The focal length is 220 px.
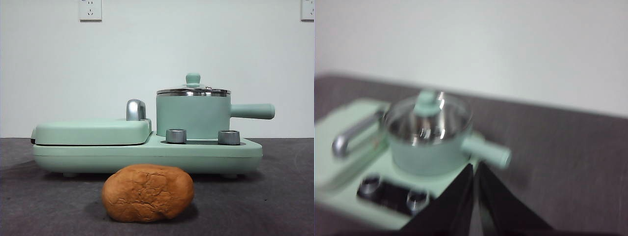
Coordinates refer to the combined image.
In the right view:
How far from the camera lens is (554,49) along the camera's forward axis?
26.75 inches

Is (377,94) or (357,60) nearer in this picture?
(377,94)

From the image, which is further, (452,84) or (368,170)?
(452,84)

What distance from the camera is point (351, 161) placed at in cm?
37.8

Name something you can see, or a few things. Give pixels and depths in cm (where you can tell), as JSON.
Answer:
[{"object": "small steamer", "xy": [429, 142], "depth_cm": 34.3}, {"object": "glass lid", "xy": [427, 114]}]

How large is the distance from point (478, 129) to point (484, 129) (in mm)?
15

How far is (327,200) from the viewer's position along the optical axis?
13.65 inches

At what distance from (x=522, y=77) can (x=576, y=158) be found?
33.4 centimetres

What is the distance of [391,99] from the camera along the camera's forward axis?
2.544 feet

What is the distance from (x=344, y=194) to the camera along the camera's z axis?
0.354 metres

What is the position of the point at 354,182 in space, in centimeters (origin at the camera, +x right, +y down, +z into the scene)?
(-20.3, 11.1, 37.7)

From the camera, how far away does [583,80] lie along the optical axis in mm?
696

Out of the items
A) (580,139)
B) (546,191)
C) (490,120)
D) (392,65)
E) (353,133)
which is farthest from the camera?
(392,65)

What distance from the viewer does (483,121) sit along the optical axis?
668mm

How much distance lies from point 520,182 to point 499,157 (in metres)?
0.147

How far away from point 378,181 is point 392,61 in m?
0.644

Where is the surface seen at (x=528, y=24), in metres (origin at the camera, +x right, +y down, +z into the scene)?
(0.161, -0.278, 0.668)

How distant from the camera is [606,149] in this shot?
0.566 m
